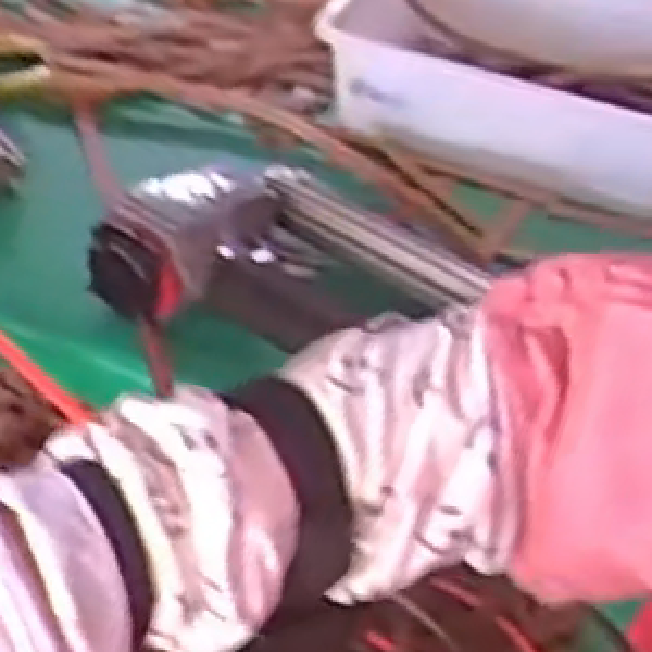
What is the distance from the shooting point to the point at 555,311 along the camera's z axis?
0.401 metres

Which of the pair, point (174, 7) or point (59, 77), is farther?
point (174, 7)

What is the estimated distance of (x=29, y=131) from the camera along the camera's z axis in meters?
0.842

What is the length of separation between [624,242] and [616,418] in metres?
0.468

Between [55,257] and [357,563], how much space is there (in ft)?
1.320

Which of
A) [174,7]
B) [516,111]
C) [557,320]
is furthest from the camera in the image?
[174,7]

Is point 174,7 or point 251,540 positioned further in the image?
point 174,7

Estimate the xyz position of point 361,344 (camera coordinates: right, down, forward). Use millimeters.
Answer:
(11, 6, 418)

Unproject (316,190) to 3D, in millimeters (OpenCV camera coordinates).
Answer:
(-6, -82, 782)

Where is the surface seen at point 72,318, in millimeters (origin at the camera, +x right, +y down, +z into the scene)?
(-145, -5, 730)

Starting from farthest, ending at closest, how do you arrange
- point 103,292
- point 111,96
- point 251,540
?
point 111,96 > point 103,292 > point 251,540

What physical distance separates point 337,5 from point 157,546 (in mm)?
603

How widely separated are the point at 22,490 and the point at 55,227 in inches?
16.84

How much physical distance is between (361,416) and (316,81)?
1.896 ft

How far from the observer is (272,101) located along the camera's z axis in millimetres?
901

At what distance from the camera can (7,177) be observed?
31.05 inches

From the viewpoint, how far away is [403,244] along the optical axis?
76.2 centimetres

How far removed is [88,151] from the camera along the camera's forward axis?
0.843 meters

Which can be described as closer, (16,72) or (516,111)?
(516,111)

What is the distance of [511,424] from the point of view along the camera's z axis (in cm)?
38.7

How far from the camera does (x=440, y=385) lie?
392mm

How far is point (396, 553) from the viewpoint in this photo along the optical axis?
1.292 feet
